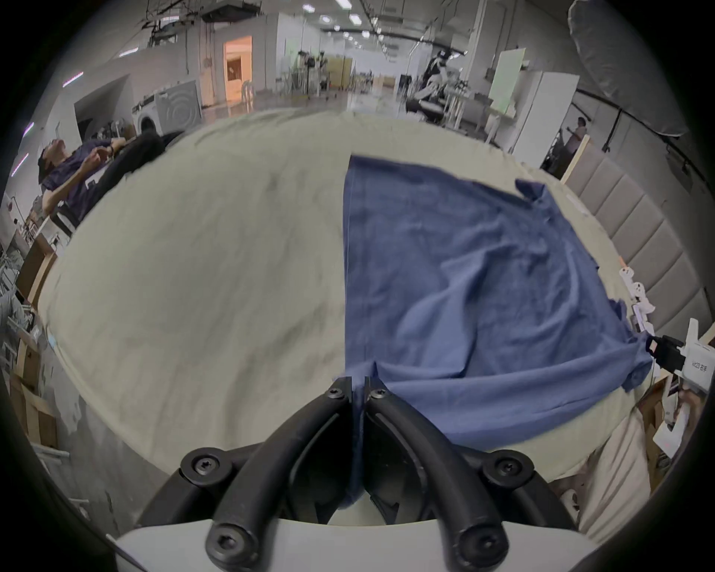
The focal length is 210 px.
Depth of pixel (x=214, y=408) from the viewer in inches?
approximately 4.7 inches
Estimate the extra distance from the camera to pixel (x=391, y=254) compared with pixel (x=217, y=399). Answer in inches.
approximately 3.8 inches
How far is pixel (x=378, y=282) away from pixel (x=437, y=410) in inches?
approximately 4.8 inches
